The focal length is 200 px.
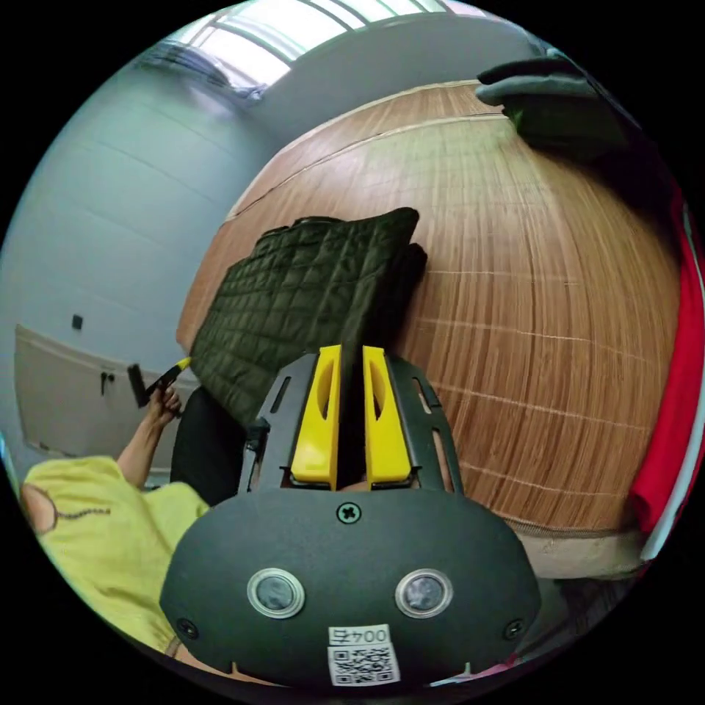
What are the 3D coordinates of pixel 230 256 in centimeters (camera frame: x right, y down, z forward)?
(-57.2, -46.7, 77.7)

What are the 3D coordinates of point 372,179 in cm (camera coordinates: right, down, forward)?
(4.9, -45.3, 40.1)

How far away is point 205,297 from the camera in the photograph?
2.737 ft

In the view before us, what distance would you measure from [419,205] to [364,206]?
136mm

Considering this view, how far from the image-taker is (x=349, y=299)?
0.281 m

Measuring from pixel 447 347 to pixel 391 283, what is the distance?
0.106m

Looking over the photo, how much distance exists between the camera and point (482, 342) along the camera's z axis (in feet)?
0.702

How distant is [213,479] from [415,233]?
0.804 meters

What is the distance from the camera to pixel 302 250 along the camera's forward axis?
15.38 inches

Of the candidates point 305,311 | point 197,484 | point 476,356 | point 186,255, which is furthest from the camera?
point 186,255

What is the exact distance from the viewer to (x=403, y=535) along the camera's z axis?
4.0cm

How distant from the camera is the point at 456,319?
0.782 feet

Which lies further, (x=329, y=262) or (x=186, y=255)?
(x=186, y=255)

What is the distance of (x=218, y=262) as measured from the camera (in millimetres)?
870

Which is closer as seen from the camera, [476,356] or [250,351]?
[476,356]

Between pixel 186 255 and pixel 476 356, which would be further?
pixel 186 255

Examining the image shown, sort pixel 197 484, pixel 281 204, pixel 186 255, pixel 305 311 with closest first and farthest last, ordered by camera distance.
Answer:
pixel 305 311 < pixel 197 484 < pixel 281 204 < pixel 186 255

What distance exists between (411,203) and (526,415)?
15.72 inches

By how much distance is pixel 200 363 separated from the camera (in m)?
0.521

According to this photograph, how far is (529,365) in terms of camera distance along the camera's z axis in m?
0.177

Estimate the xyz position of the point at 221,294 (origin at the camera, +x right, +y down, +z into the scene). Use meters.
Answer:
(-0.468, -0.225, 0.614)

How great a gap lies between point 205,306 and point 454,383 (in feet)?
3.409

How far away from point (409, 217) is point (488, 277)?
0.137 m
